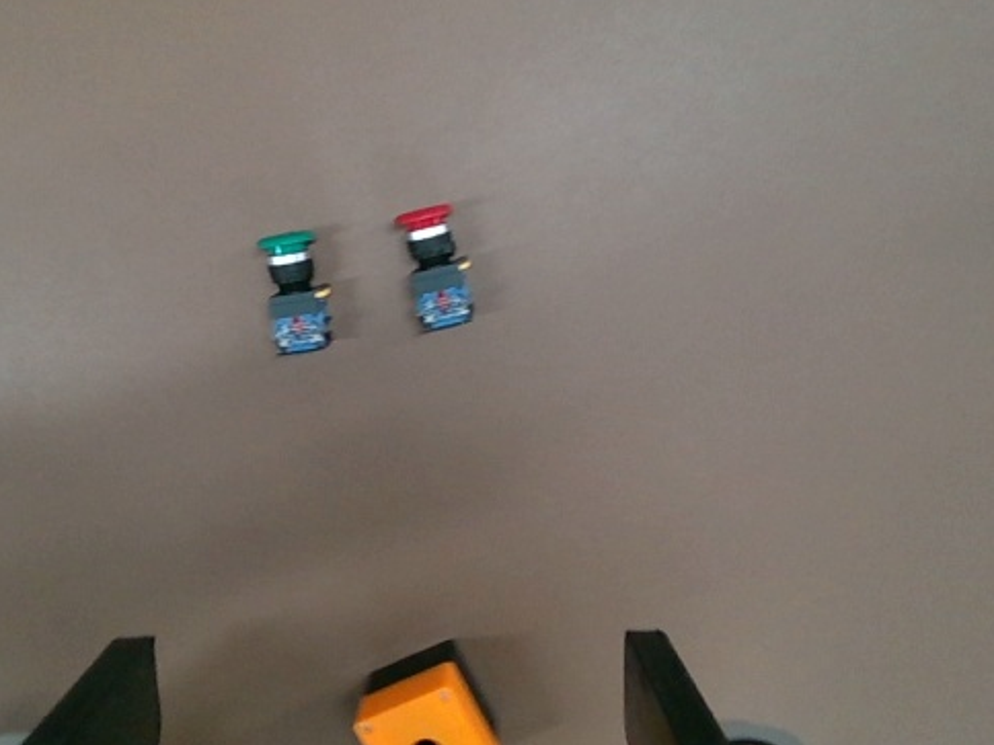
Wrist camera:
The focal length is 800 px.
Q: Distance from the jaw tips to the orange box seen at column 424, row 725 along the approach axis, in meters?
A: 0.345m
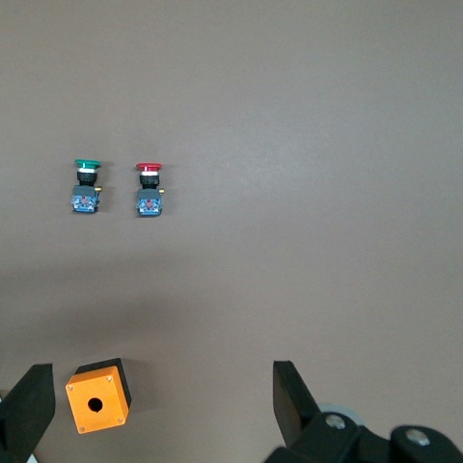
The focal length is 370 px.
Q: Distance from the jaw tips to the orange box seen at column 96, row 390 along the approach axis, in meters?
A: 0.358m
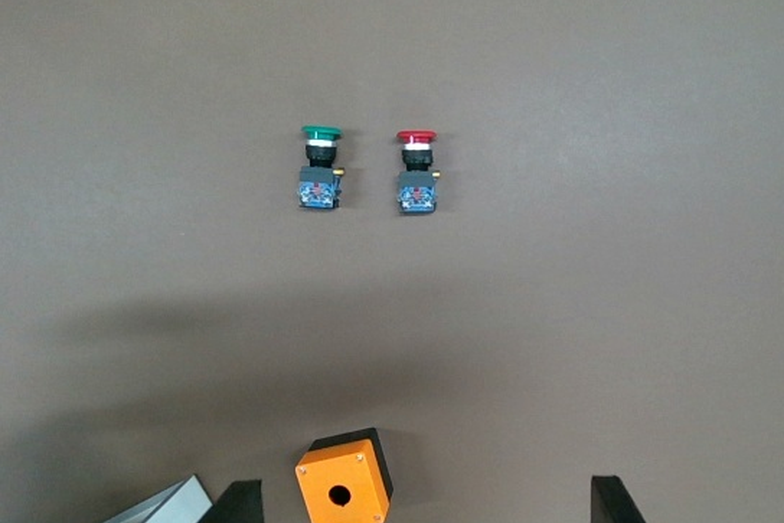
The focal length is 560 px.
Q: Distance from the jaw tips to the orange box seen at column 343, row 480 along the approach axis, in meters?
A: 0.366m
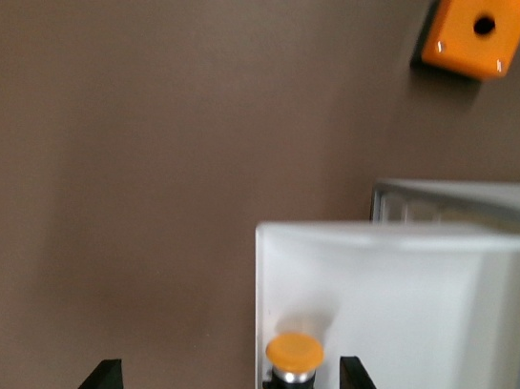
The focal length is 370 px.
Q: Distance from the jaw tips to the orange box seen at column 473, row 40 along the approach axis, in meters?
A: 0.223m
